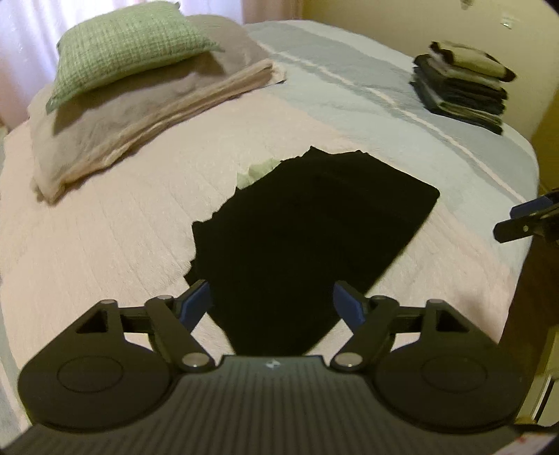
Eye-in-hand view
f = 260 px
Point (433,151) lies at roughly 554 millimetres from the camera.
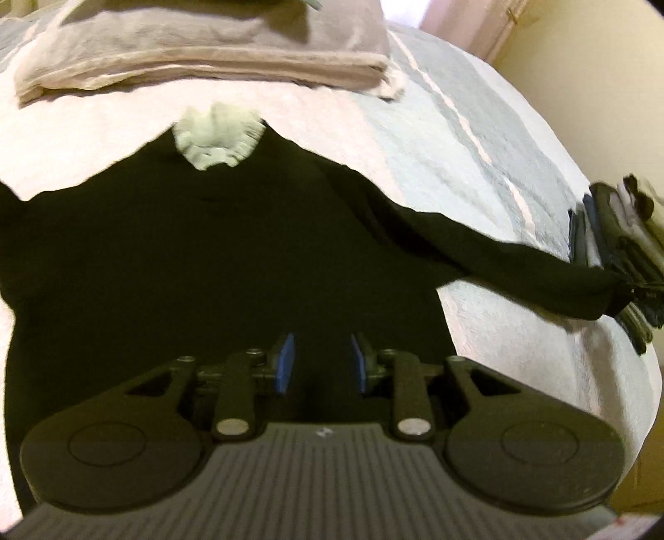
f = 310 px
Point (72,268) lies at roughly 222 millimetres from the camera.
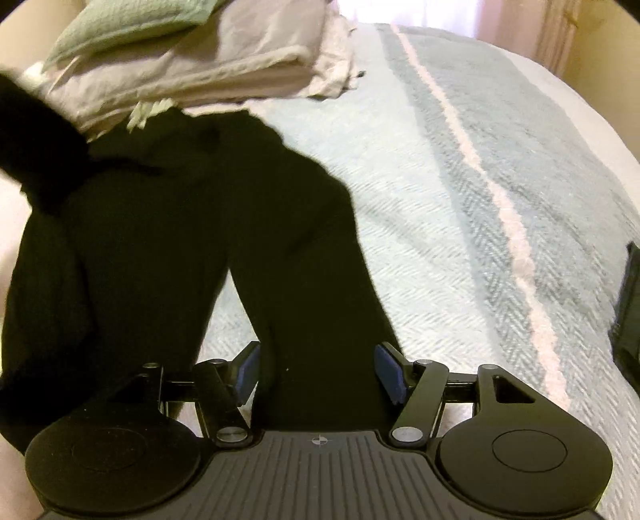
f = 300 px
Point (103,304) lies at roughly 227 millimetres from the camera.
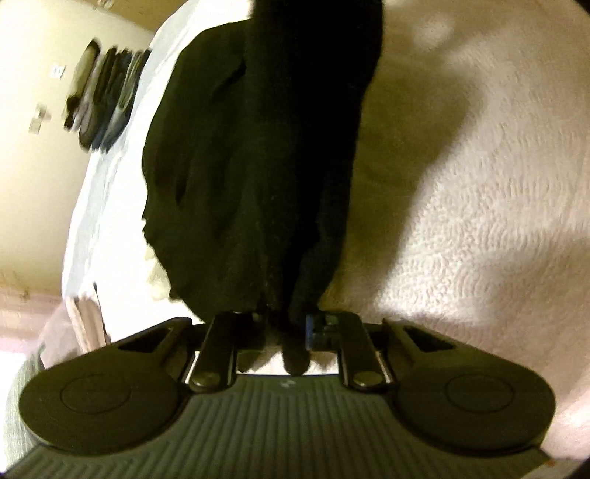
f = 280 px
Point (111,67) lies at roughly 633 millimetres from the camera.
